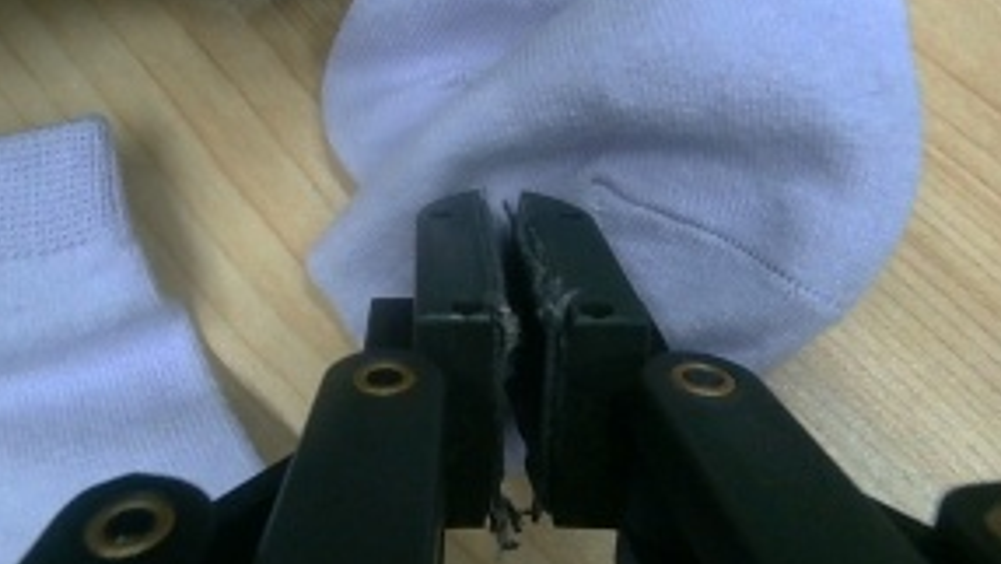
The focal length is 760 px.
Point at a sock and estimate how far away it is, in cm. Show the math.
Position in the image: (631, 57)
Edge pixels: (333, 56), (916, 96)
Apparent span = √((916 − 333)² + (96 − 56)²) = 584 px
Physical span ≈ 6.9 cm
Depth = focal length × physical span / apparent span = 760 × 6.9 / 584 = 9.0 cm
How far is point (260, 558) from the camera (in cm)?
5.0
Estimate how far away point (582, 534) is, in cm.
10.3
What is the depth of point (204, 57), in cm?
12.4
